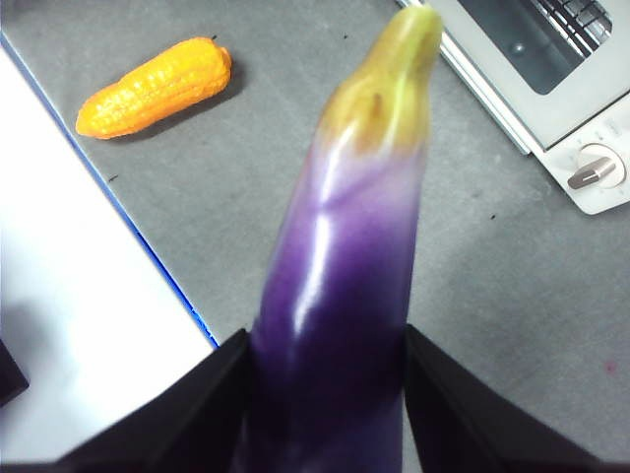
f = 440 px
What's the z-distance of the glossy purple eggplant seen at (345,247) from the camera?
9.8 centimeters

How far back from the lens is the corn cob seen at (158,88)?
35.9 centimeters

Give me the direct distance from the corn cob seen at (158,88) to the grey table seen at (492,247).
31.1 centimeters

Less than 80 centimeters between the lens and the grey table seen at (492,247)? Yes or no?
yes

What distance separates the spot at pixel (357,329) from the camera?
9.9 centimeters

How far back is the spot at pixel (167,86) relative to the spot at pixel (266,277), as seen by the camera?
25.2 centimeters

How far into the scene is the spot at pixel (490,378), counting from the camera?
36.8 centimeters

